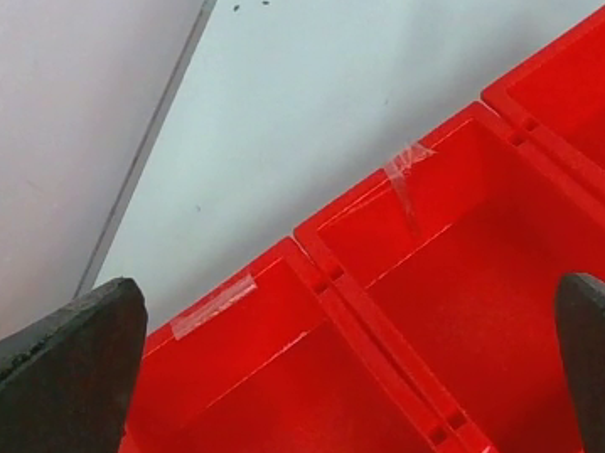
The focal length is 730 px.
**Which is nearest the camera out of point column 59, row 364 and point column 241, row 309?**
point column 59, row 364

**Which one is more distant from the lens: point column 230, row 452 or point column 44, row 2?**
point column 44, row 2

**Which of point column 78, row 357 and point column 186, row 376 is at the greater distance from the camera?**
point column 186, row 376

